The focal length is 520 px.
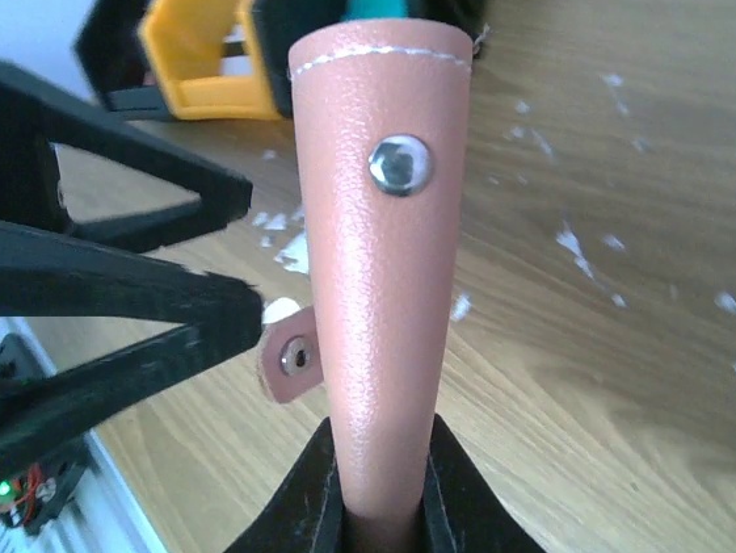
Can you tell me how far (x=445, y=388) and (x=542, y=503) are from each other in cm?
6.4

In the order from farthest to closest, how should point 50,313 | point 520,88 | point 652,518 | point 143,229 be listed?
point 520,88
point 652,518
point 143,229
point 50,313

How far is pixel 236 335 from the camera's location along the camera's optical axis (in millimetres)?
116

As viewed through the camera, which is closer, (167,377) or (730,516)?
(167,377)

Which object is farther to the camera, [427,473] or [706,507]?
[706,507]

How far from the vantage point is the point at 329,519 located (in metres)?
0.069

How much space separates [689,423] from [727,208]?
3.45 inches

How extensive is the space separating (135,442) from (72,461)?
0.060m

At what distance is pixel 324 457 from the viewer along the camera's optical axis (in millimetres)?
75

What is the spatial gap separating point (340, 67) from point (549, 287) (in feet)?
0.651

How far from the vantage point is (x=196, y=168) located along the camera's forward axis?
15.7 cm

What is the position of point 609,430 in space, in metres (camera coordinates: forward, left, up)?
(0.201, -0.096, -0.061)

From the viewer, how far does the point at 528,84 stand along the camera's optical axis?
273 mm

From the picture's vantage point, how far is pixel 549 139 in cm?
25.6

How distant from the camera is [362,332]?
6.2 centimetres

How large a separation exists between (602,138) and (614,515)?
16.5cm

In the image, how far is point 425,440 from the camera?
7.1 cm

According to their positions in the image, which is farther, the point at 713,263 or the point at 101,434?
the point at 101,434

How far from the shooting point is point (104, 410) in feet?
0.368

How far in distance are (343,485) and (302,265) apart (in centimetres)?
25.6

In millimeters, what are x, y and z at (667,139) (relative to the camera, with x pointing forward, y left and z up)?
(223, -134, 61)

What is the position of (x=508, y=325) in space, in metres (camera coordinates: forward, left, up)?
(0.238, -0.065, -0.022)

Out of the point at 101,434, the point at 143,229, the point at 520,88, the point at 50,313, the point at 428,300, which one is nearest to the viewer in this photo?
the point at 428,300
